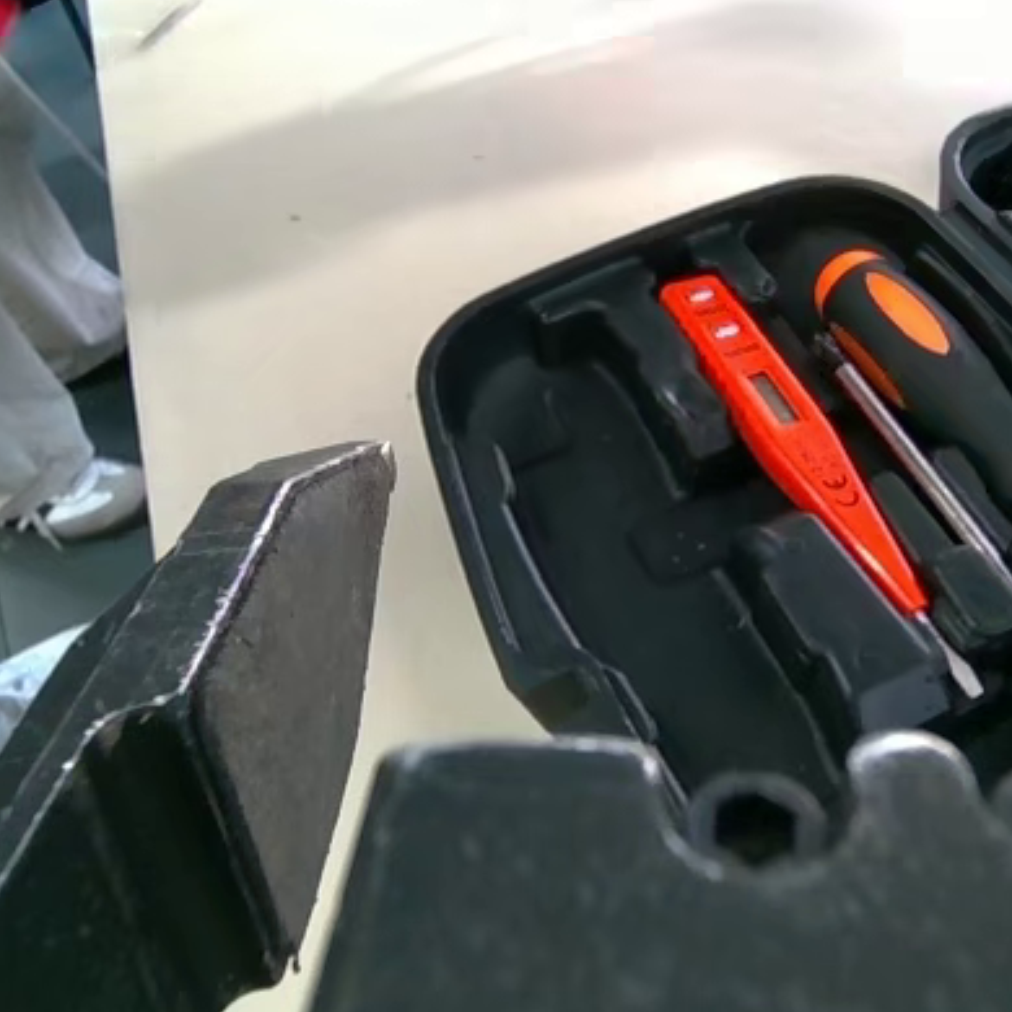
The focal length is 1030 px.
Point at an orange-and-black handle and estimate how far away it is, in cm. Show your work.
Position in the image: (904, 341)
Edge pixels: (888, 401), (964, 331)
Size in pixels = √((964 - 888)² + (401 - 331)²) = 103 px
Actual size ≈ 2.3 cm
Depth = focal length × actual size / size in pixels = 1030 × 2.3 / 103 = 23.0 cm
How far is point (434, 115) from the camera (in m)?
0.34
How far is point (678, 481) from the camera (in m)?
0.23
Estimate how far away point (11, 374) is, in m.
1.05
